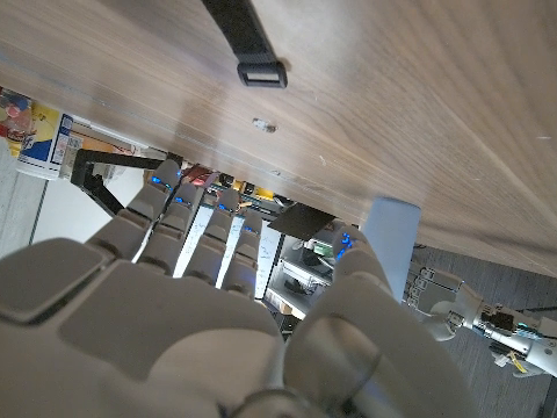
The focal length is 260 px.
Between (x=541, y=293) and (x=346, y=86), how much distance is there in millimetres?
2335

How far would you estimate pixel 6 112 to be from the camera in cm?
59.2

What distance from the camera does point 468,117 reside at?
16.6 cm

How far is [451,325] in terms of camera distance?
56.2 centimetres

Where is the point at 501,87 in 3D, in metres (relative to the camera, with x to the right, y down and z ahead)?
(0.102, -0.052, 0.136)

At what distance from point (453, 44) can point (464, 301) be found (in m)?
0.575

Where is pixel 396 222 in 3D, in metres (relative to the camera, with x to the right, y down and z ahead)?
(0.180, 0.020, 0.430)

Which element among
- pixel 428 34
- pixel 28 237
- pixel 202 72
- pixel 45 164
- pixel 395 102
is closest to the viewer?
pixel 428 34

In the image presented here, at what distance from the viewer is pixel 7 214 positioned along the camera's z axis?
114.1 centimetres

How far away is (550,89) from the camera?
13.1cm

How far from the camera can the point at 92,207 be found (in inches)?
77.59

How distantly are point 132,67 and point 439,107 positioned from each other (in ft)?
0.771

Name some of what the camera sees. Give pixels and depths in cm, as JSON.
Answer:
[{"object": "flat black velcro strap", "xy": [244, 43], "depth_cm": 14.6}]

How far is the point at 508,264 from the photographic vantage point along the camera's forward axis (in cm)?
87.8

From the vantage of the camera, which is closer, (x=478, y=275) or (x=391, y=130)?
(x=391, y=130)

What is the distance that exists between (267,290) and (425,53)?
9.137 feet

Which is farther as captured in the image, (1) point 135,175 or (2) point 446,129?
(1) point 135,175

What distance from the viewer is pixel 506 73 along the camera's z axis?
0.416 ft
